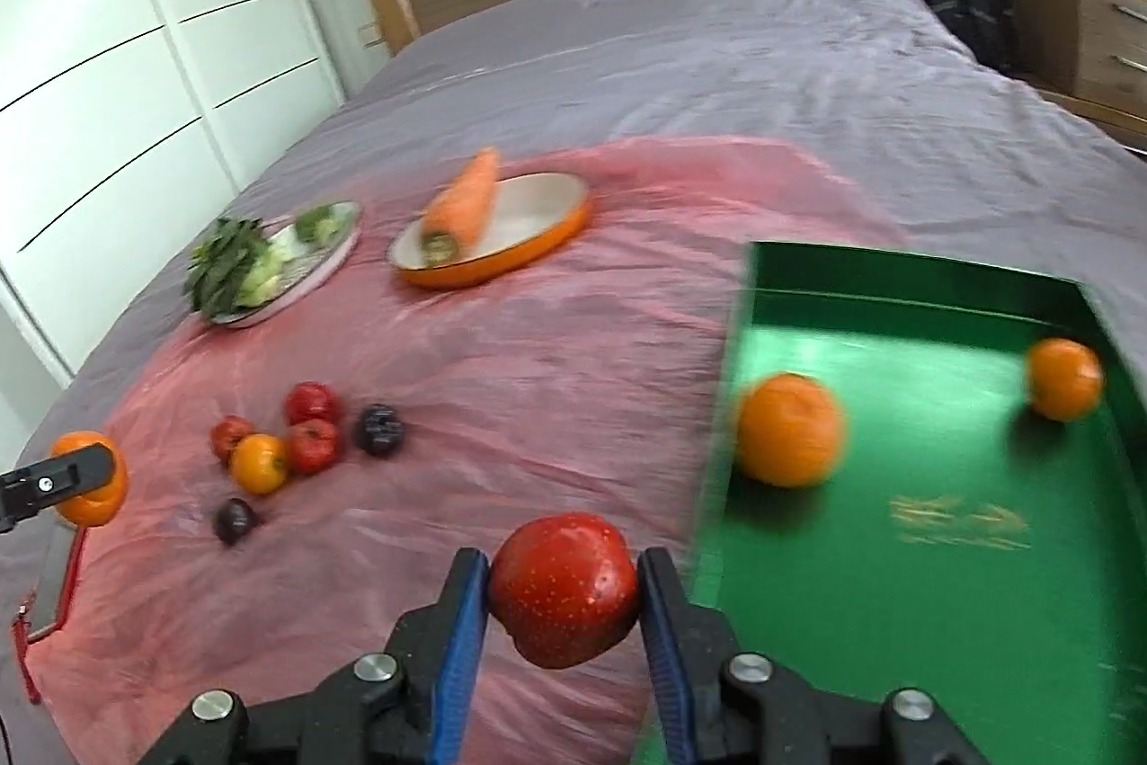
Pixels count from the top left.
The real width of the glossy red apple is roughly 3.0 cm.
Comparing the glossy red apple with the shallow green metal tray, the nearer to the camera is the glossy red apple.
